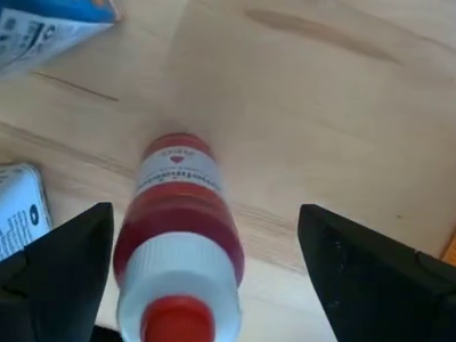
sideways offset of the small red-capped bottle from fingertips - 1.0cm to the left
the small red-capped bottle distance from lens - 8.1cm
